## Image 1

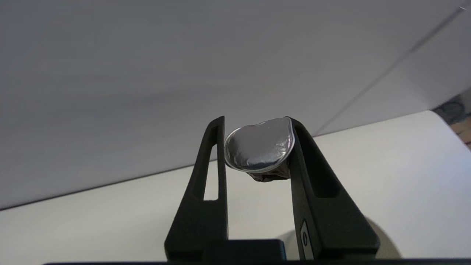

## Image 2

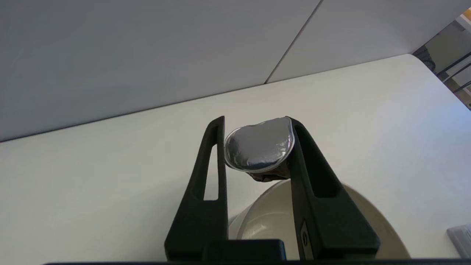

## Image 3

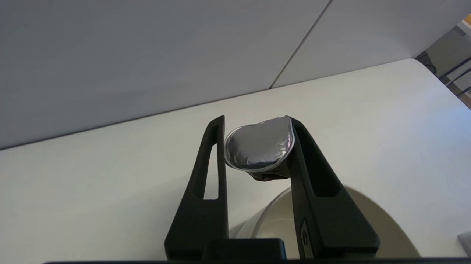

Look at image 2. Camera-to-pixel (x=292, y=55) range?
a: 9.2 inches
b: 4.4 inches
a
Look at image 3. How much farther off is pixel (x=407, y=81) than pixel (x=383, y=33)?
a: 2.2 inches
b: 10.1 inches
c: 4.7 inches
c
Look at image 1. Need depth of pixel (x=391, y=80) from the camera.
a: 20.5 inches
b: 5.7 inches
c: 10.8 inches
c
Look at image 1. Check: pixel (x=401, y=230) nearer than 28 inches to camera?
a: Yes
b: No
a
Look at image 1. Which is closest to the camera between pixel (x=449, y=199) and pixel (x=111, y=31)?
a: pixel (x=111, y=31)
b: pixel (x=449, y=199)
a
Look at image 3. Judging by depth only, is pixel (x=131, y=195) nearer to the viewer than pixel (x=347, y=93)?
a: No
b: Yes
b
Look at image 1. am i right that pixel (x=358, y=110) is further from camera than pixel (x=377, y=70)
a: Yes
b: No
a
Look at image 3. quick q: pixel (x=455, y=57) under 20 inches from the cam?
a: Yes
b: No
b
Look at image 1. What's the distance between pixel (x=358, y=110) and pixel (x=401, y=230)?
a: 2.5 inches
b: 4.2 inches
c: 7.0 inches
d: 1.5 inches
c
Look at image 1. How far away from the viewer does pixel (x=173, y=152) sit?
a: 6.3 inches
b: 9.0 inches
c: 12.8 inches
b
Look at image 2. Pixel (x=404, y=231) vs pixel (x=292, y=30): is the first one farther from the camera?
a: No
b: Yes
b
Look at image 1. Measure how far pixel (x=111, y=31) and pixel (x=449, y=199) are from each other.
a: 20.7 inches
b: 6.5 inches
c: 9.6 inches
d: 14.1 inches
a
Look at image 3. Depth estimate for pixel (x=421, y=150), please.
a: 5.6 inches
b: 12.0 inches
b
